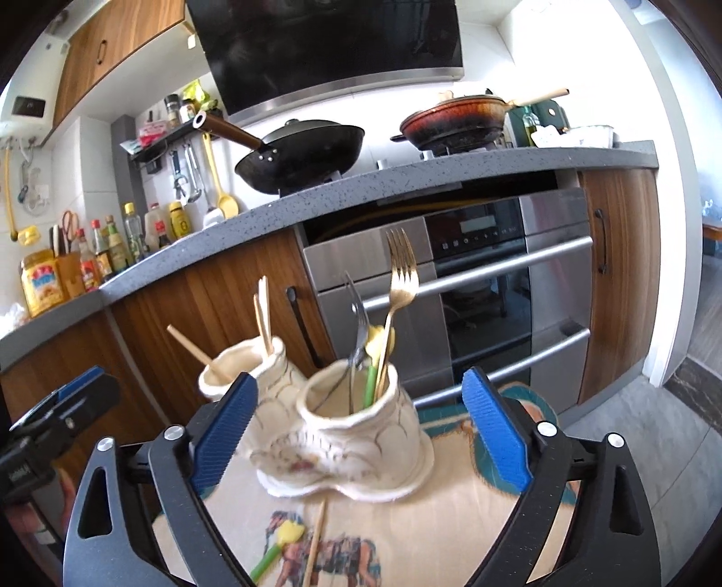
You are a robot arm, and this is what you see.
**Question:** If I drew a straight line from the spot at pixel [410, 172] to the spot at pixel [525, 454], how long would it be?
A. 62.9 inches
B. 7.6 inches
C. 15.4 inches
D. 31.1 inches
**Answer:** C

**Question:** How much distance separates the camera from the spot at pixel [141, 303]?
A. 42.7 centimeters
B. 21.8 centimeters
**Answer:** A

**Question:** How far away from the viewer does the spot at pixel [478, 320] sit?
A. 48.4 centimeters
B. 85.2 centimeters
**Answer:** A

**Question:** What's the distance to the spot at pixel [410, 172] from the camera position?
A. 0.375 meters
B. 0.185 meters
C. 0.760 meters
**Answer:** A

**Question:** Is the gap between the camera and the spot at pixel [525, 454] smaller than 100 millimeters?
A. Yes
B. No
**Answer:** A

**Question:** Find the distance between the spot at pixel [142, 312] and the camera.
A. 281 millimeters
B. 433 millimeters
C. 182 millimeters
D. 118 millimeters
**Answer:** B

